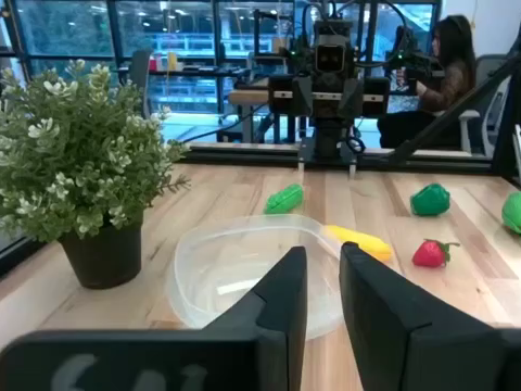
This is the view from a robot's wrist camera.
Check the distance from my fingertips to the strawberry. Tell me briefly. Roughly 35.2 cm.
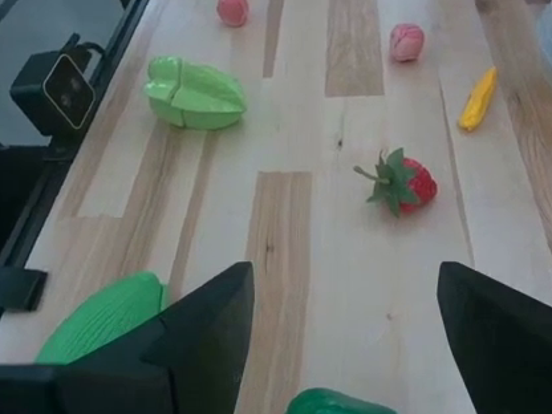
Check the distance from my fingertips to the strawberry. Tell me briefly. Roughly 14.9 cm.
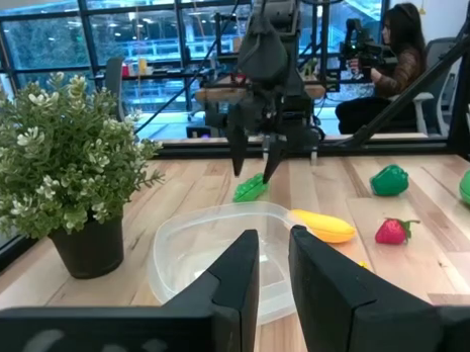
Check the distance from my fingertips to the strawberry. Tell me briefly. Roughly 35.5 cm.
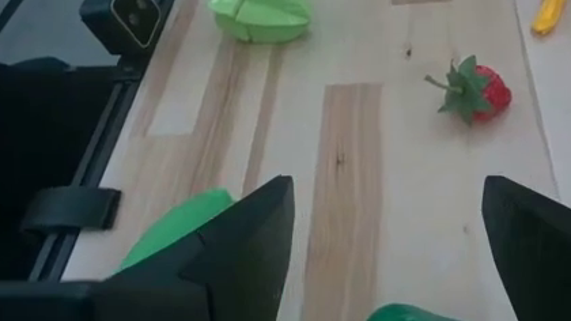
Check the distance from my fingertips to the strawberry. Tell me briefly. Roughly 15.3 cm.
